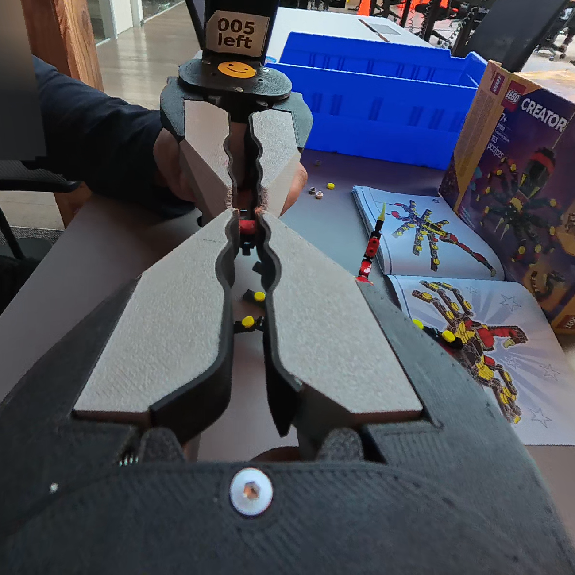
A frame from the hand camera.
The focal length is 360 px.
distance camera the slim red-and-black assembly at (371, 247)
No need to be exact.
30cm
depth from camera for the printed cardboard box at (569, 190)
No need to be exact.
25cm
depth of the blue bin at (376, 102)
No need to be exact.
41cm
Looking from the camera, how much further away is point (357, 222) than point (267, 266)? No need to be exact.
25cm
